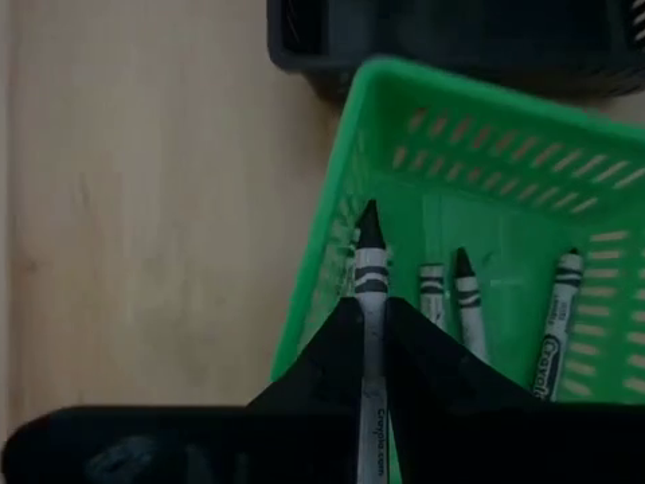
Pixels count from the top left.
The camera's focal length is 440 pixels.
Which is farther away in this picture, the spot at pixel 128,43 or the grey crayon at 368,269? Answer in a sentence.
Out of the spot at pixel 128,43 and the grey crayon at 368,269, the one further from the camera is the spot at pixel 128,43.

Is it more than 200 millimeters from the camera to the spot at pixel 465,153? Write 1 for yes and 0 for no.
0

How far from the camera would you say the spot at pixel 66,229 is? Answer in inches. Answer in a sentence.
The depth of the spot at pixel 66,229 is 6.8 inches.

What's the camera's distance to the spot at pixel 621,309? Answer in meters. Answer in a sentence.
Along the camera's viewing axis, the spot at pixel 621,309 is 0.141 meters out.

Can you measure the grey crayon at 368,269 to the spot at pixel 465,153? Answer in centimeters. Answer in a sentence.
The Euclidean distance from the grey crayon at 368,269 to the spot at pixel 465,153 measures 6.9 centimeters.

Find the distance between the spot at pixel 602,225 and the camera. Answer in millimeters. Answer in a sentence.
The camera sees the spot at pixel 602,225 at a depth of 157 millimeters.

